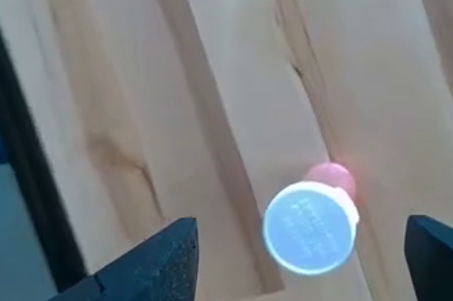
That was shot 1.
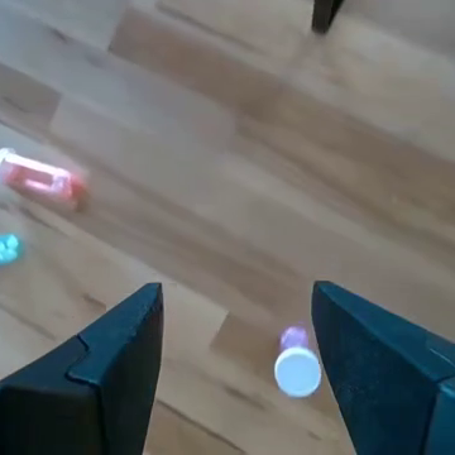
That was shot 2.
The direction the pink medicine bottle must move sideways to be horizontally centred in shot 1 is left.
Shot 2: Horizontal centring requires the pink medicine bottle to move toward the right.
